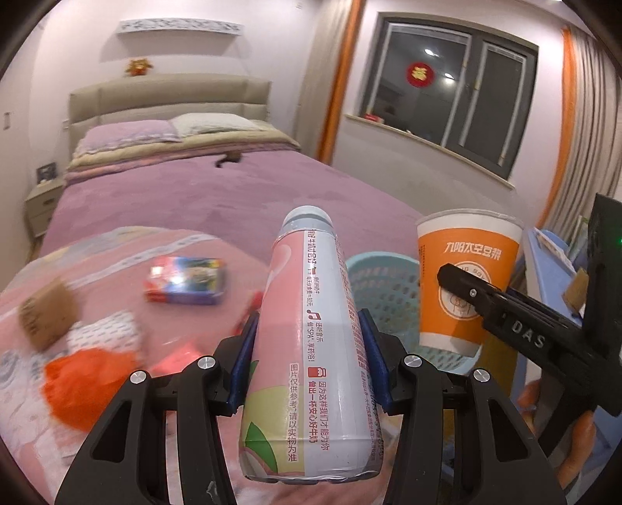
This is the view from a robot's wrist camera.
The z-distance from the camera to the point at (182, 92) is 138 cm.
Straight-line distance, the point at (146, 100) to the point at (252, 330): 208 cm.
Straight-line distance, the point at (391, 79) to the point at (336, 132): 78 cm.
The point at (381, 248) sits 79 cm from the camera.
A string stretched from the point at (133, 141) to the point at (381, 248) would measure 147 cm.
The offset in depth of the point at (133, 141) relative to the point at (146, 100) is -20 cm.
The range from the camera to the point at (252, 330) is 10 cm.
